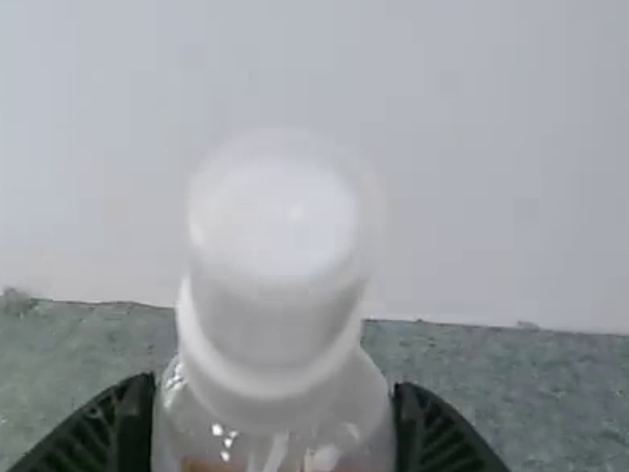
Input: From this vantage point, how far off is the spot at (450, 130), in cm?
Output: ~45.1 cm
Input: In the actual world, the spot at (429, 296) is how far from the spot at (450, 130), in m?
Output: ~0.123 m
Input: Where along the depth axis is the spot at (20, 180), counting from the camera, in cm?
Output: ~55.4 cm
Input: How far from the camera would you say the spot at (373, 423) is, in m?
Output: ~0.117 m
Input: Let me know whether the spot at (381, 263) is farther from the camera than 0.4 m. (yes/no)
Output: Yes
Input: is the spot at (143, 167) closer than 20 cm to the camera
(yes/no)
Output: No
